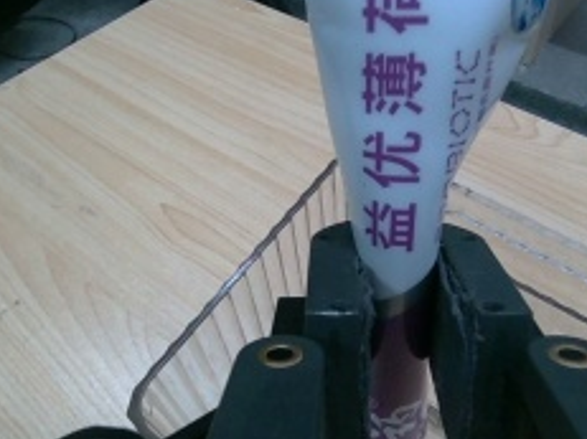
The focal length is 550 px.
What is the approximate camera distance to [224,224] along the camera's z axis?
0.940 feet

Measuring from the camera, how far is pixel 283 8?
130.7cm

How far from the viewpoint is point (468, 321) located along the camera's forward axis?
7.5 cm

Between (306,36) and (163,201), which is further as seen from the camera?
(306,36)

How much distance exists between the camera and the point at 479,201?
0.891ft

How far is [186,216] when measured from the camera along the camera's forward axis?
291 mm

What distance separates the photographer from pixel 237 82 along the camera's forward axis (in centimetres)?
36.3

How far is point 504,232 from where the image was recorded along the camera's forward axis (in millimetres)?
262

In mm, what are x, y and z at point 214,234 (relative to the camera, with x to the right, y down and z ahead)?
(-39, 8, 283)

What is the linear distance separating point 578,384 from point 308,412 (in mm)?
32

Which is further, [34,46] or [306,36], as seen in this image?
[34,46]

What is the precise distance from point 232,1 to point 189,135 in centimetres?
15.2

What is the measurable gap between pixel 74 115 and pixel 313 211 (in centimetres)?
25.7

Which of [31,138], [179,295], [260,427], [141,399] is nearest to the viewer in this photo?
[260,427]

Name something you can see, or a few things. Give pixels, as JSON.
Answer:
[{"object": "toothpaste tube", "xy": [418, 82]}]

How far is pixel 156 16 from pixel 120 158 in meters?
0.149

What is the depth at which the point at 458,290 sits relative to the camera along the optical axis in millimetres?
81

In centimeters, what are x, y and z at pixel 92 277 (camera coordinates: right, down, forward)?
(-9.4, 2.8, 27.0)
